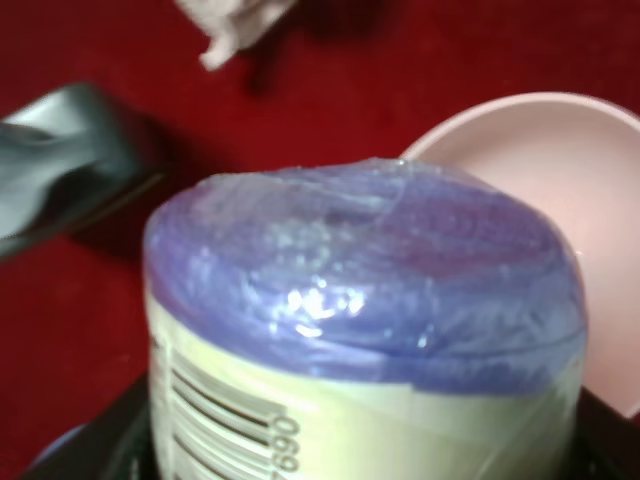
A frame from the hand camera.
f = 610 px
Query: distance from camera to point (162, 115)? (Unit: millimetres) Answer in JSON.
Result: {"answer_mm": 287}
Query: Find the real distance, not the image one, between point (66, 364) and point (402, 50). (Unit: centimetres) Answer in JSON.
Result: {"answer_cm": 22.3}
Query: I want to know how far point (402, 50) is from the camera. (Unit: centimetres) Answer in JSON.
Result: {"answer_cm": 29.5}
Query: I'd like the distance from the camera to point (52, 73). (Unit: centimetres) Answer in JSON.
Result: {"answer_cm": 27.8}
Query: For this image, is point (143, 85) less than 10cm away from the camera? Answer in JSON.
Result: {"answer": false}
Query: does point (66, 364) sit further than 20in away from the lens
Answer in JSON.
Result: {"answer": false}
